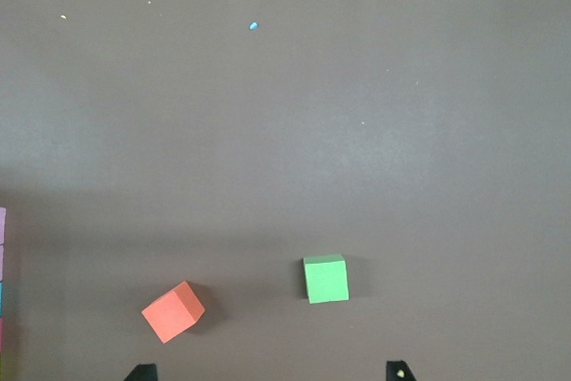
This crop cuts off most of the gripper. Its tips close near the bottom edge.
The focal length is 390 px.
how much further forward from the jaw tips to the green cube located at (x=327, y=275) approximately 15.6 in
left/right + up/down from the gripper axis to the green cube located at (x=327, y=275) right by 2.2 in; down by 2.3 in
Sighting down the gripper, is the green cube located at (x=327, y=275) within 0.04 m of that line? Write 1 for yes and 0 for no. 0
